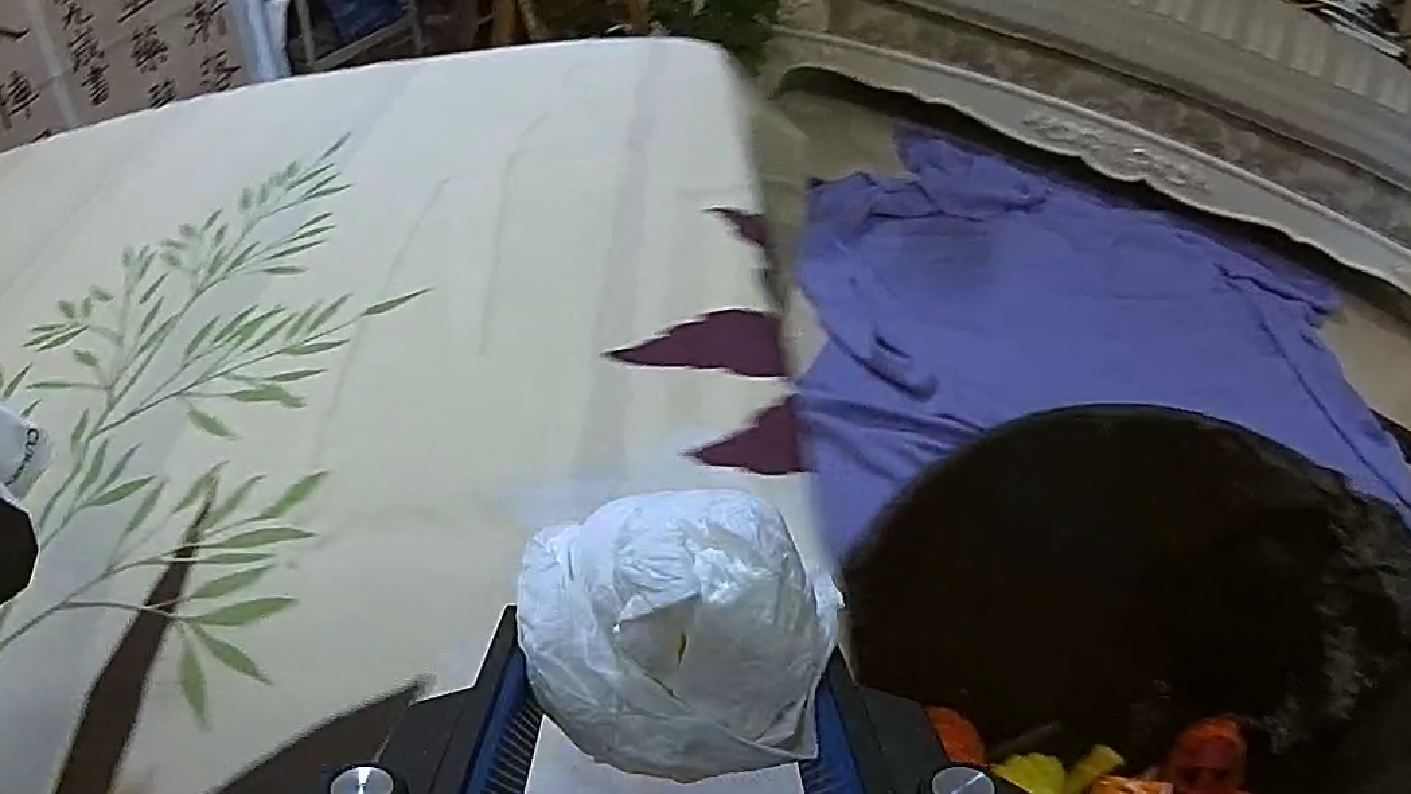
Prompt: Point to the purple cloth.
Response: (1043, 287)

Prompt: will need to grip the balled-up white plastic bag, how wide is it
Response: 3.8 centimeters

